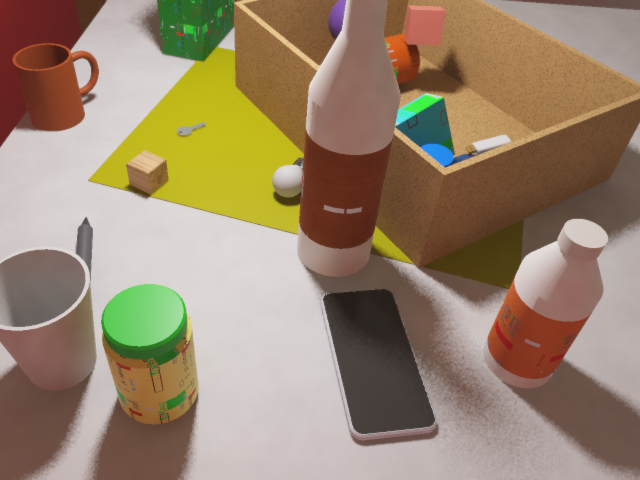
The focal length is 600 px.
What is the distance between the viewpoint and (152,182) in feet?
2.161

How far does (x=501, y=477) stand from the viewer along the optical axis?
1.538ft

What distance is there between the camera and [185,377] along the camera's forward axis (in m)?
0.448

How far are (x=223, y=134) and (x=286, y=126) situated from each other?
0.081 meters

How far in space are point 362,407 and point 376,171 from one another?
198 millimetres

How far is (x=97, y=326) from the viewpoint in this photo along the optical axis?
535 mm

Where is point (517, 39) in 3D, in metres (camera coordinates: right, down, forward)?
(0.250, -0.255, 0.780)

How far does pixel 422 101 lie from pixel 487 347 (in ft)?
0.889

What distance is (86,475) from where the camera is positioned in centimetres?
43.9

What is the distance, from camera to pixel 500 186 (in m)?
0.606

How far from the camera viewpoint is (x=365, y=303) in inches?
22.44

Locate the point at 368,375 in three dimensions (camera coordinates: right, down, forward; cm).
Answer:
(4.1, 11.5, 51.4)

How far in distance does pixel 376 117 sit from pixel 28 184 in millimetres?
424

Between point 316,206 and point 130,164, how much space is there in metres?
0.238

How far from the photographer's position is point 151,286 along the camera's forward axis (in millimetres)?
439

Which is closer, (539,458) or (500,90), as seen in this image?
(539,458)

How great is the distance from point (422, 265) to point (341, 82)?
0.233 meters

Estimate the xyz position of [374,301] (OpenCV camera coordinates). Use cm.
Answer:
(5.1, 5.8, 57.3)

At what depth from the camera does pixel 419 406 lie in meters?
0.497

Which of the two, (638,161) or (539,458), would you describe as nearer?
(539,458)
